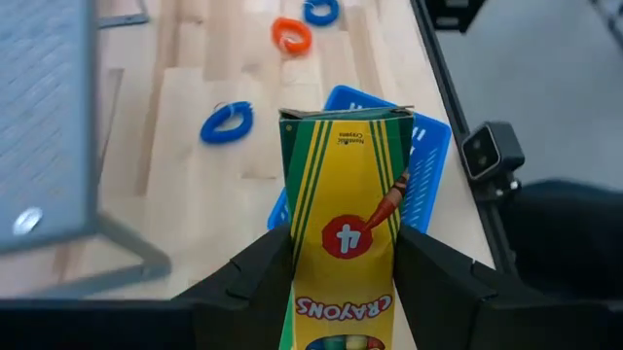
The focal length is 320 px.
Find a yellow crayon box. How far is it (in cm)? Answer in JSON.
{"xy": [345, 146], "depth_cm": 8.4}
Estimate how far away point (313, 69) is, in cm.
37.0
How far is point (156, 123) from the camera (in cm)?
32.2
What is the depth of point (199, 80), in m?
0.35
